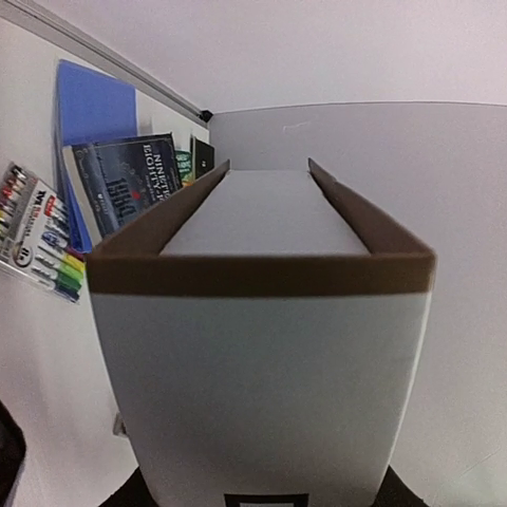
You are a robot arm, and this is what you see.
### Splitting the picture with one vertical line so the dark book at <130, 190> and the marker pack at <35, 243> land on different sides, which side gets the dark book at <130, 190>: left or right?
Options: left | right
right

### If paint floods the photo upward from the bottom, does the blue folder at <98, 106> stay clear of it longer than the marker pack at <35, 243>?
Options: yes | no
yes

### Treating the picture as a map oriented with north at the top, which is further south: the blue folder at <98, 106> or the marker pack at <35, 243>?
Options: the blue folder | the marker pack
the marker pack

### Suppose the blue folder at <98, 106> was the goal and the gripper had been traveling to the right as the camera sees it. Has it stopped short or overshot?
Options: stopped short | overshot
overshot

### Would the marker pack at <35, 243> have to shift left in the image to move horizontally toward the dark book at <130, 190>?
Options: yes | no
no

